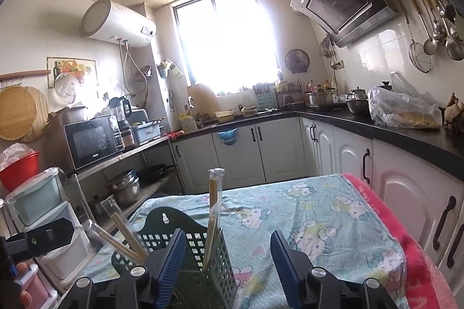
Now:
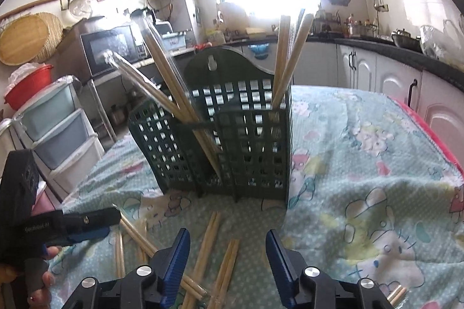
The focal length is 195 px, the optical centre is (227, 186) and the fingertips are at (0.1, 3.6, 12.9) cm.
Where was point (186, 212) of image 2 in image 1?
out of view
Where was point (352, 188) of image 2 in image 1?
[279, 302]
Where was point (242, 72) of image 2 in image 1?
[186, 226]
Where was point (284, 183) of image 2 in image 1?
[223, 307]
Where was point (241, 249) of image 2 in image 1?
out of view
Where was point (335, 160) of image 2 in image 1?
[273, 274]
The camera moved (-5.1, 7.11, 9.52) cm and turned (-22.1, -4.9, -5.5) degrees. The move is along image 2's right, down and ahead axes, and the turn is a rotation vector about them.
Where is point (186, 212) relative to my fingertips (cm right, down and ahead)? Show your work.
Same point in image 1: out of view, so can't triangulate
Depth by eye ≈ 22.2 cm
Right of the camera ≈ -4.9 cm
Down from the camera ≈ 3.1 cm
From the fingertips = (right, down, depth) − fingertips = (-4.9, 3.1, 22.2) − (0.1, 3.6, 12.9) = (-5.0, -0.5, 9.3) cm
Is that point where the fingertips would close? no
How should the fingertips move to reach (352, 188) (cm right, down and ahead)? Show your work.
Same point in image 1: (279, 302)
Lens distortion: too large to triangulate
Depth by eye ≈ 18.1 cm
Right of the camera ≈ 13.5 cm
Down from the camera ≈ 0.3 cm
From the fingertips = (right, down, depth) − fingertips = (13.5, 0.3, 18.1) − (0.1, 3.6, 12.9) = (13.4, -3.3, 5.2) cm
Is that point where the fingertips would close? no
